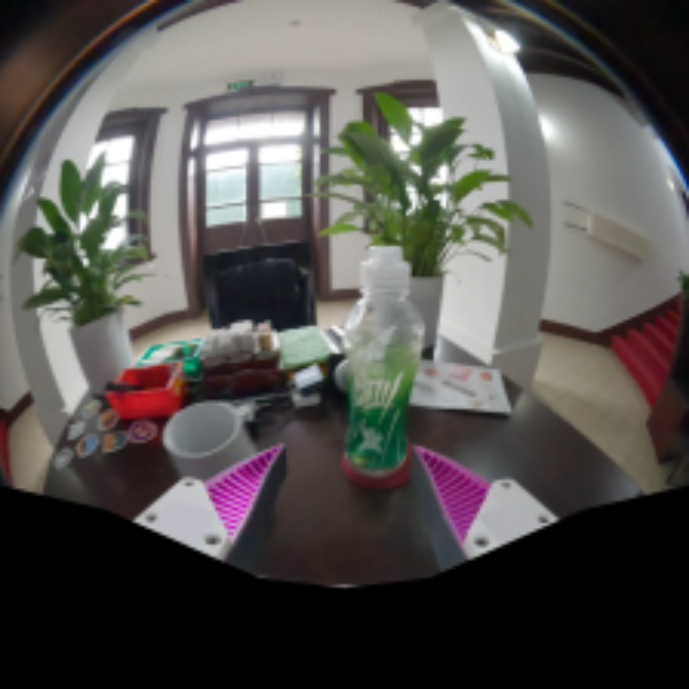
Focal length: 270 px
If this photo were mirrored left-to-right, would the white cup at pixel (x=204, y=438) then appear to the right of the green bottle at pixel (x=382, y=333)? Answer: yes
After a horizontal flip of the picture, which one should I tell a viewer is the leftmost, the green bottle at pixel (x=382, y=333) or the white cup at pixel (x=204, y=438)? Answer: the green bottle
